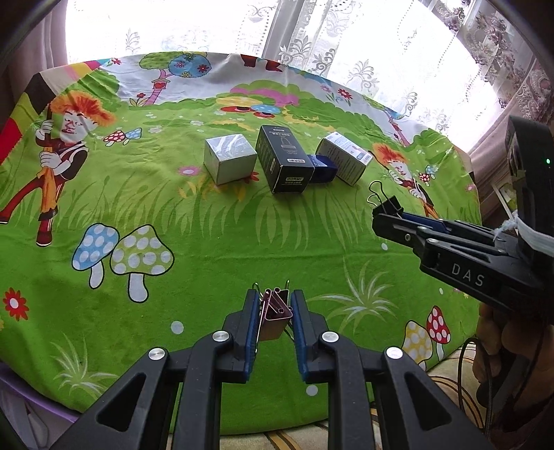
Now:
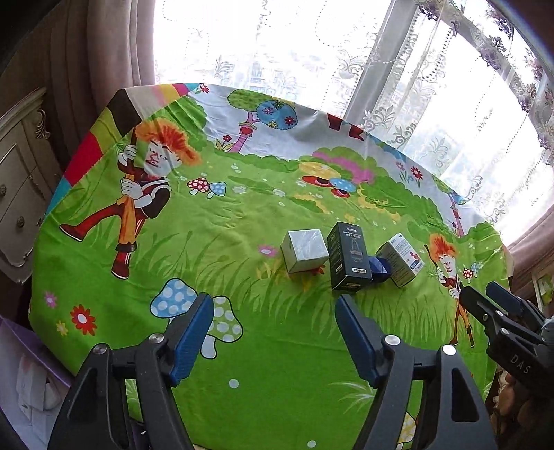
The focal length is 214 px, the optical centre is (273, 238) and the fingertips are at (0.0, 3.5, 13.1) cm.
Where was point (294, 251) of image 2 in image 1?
[215, 154]
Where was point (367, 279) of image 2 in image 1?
[308, 168]
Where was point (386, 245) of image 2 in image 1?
[323, 143]
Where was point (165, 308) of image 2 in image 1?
[87, 258]
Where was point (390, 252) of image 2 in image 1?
[329, 149]
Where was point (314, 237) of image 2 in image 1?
[236, 140]
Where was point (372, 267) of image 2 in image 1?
[311, 160]
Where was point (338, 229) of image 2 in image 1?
[263, 132]
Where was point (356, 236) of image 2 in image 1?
[285, 134]
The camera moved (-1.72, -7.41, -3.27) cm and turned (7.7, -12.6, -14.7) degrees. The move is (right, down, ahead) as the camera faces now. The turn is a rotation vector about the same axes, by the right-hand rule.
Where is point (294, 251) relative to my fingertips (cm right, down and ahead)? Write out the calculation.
Match in image 1: (215, 154)
Lens distortion: too large to triangulate
Depth by eye ≈ 23.6 cm
Right of the camera = (x − centre x) × depth ÷ focal length = (294 − 273) × 23.6 ÷ 214 = 2.3 cm
Down from the camera = (y − centre y) × depth ÷ focal length = (251 − 238) × 23.6 ÷ 214 = 1.4 cm
From the fingertips = (right, down, depth) − fingertips = (2.3, 1.4, 23.6) − (0.0, 3.5, 13.1) = (2.3, -2.1, 10.5) cm
Would the fingertips close on that exact spot? no
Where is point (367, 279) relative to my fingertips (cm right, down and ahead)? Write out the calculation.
Match in image 1: (308, 168)
Lens distortion: too large to triangulate
Depth by eye ≈ 23.1 cm
Right of the camera ≈ 11.1 cm
Down from the camera ≈ 4.7 cm
From the fingertips = (right, down, depth) − fingertips = (11.1, 4.7, 23.1) − (0.0, 3.5, 13.1) = (11.1, 1.2, 10.0) cm
Would the fingertips close on that exact spot? no
